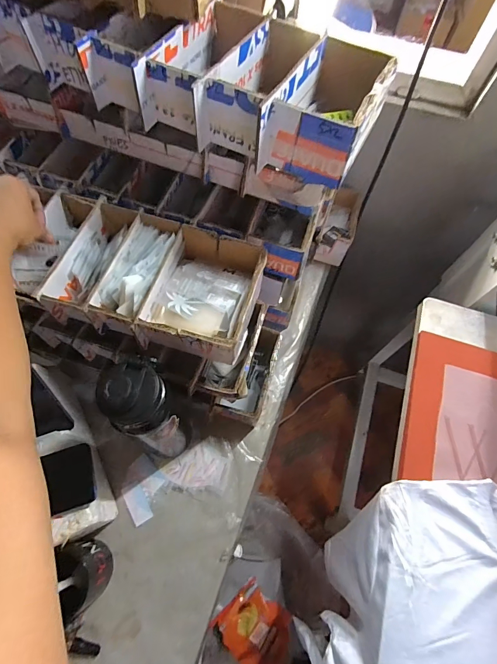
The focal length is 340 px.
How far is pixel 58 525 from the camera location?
0.44 metres

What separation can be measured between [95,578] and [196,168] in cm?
58.5

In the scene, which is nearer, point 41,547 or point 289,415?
point 41,547

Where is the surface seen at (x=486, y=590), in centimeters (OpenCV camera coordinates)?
(28.2, 30.6, 40.5)

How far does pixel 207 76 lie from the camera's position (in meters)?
0.36

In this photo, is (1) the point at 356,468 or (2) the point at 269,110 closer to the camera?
(2) the point at 269,110

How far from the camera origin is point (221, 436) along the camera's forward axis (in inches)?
23.74

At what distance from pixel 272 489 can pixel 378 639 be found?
0.90 metres

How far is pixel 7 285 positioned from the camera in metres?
0.30

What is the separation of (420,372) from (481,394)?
9.1cm

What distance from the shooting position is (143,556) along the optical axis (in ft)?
1.71

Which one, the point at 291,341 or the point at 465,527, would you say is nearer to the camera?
the point at 465,527

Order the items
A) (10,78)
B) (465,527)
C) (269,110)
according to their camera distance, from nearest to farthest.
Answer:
1. (269,110)
2. (465,527)
3. (10,78)

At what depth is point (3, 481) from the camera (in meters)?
0.19

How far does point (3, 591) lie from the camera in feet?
0.51

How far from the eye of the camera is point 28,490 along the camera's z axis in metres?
0.20

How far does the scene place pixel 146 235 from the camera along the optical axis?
0.49 meters

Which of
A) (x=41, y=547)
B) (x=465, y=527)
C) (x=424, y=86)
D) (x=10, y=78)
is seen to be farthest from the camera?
(x=424, y=86)

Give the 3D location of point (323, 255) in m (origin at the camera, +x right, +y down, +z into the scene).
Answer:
(0.157, -0.162, 0.719)

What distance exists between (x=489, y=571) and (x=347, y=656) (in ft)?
0.65

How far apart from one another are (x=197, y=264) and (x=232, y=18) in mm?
326

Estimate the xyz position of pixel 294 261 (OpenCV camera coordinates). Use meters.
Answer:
(0.069, -0.104, 0.505)

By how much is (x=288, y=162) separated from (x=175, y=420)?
351 millimetres
